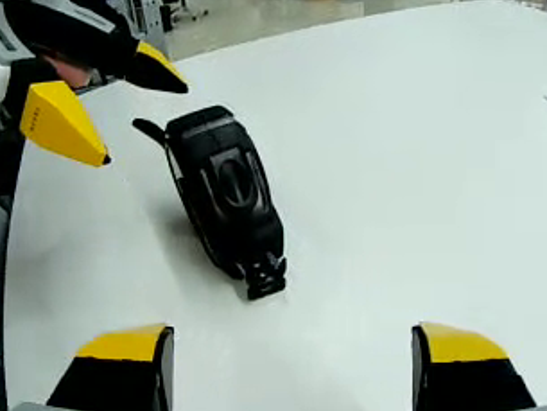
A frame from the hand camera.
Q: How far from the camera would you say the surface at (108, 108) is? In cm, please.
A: 45.8 cm
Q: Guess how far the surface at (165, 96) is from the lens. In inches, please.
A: 18.3 in
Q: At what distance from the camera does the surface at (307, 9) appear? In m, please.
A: 3.532 m
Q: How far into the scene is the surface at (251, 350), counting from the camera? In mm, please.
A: 192 mm
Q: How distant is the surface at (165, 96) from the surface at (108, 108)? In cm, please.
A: 8.1 cm
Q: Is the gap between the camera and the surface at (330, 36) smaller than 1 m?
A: yes
